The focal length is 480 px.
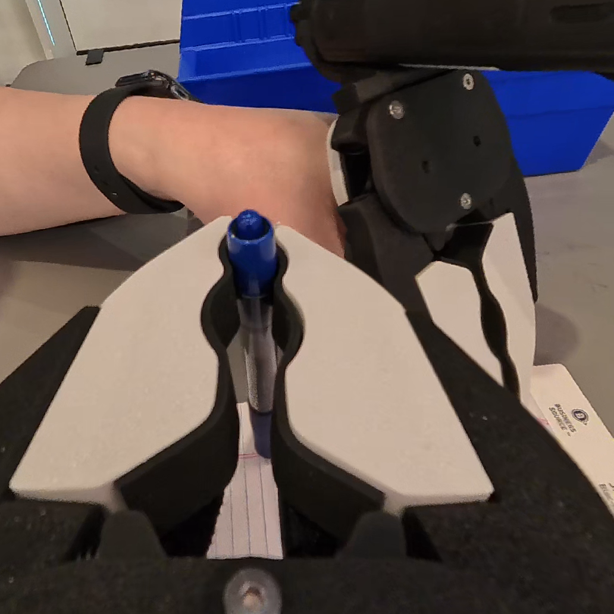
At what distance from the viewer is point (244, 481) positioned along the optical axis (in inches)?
8.04

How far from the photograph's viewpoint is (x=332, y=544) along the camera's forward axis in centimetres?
18.7

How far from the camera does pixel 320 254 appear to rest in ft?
0.366

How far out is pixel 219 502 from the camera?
7.61 inches

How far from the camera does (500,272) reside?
18.9 cm

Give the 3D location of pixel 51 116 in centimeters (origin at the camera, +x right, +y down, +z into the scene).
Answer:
(-12.8, -9.5, 21.9)

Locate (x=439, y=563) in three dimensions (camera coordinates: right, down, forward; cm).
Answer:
(1.5, 2.9, 6.1)

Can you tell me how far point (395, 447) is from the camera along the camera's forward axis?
2.84 inches

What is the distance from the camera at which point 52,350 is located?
8.0 cm

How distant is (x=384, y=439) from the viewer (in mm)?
73

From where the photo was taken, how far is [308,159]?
17.5 cm
